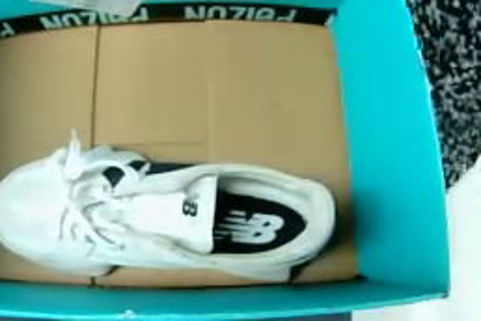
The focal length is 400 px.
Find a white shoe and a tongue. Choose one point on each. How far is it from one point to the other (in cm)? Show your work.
White shoe: pixel (79, 211), depth: about 27.7 cm
Tongue: pixel (178, 215), depth: about 26.3 cm
Difference in the image plane: about 7.4 cm
Depth difference = 27.7 - 26.3 = 1.4 cm
Distance = sqrt(difference in the image plane^2 + depth difference^2) = sqrt(7.4^2 + 1.4^2) = 7.5 cm
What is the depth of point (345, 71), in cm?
36.5
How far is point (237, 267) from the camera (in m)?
0.302
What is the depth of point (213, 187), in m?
0.266
